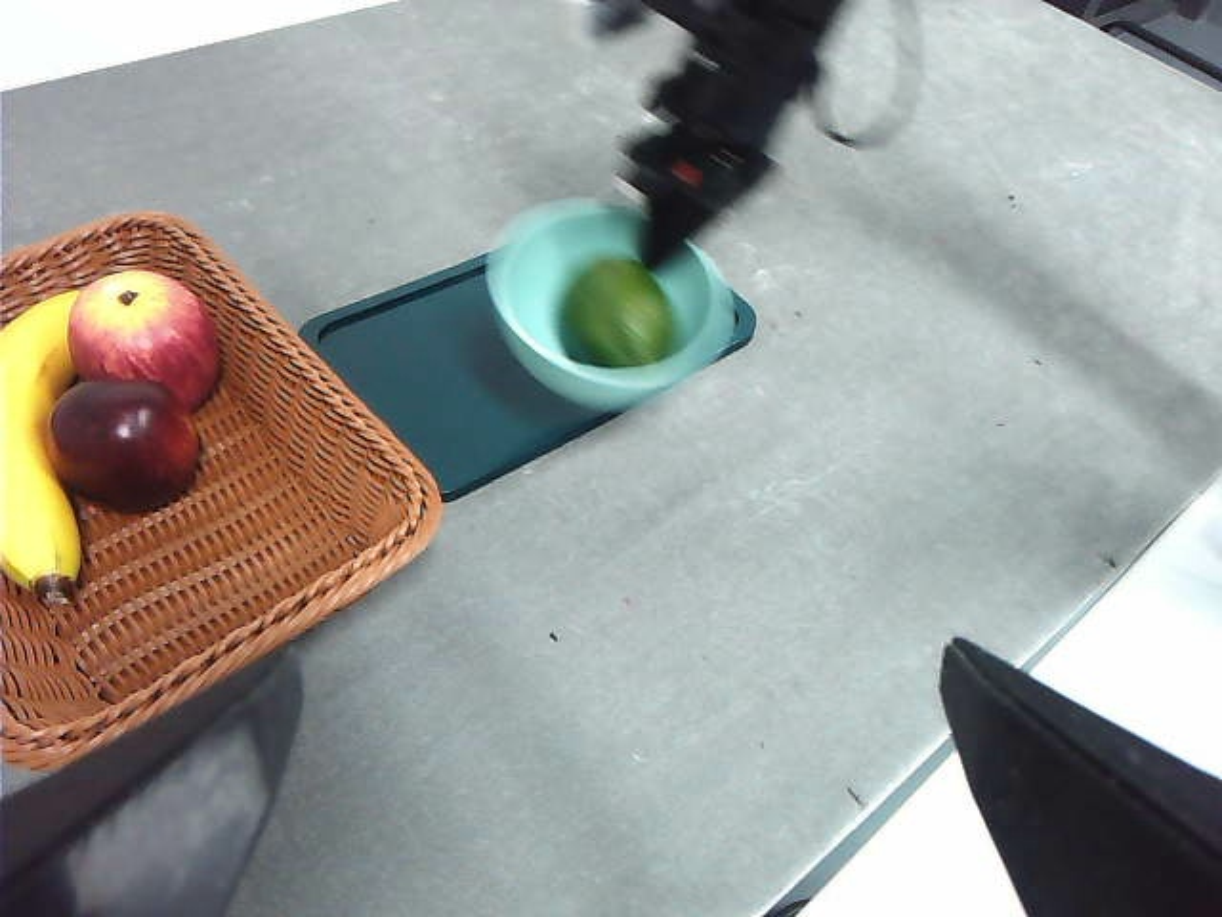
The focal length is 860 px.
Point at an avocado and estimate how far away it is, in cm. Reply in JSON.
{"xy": [621, 316], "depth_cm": 50.4}
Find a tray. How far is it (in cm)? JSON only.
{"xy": [449, 383], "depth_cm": 52.5}
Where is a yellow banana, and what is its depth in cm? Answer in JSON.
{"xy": [29, 480], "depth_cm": 40.0}
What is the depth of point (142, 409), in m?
0.407
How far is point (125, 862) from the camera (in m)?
0.086
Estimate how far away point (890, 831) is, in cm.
39.1
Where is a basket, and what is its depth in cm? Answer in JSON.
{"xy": [212, 554], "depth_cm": 42.9}
